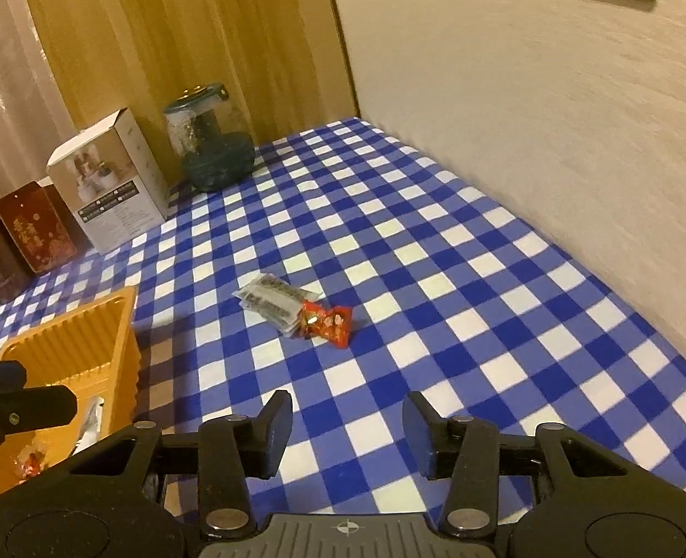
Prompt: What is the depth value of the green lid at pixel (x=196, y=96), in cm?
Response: around 52.8 cm

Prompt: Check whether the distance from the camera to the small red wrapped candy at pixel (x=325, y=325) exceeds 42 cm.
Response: no

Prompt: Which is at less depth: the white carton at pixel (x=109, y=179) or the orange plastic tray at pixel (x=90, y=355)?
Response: the orange plastic tray

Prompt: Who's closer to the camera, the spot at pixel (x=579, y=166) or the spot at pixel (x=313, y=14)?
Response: the spot at pixel (x=579, y=166)

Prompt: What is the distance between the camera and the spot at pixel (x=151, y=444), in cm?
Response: around 7.5 cm

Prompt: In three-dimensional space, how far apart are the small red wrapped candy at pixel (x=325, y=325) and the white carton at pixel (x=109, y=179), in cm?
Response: around 41.5 cm

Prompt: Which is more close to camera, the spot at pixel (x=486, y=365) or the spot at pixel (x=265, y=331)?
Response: the spot at pixel (x=486, y=365)

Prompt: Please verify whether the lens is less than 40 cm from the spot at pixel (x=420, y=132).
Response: no

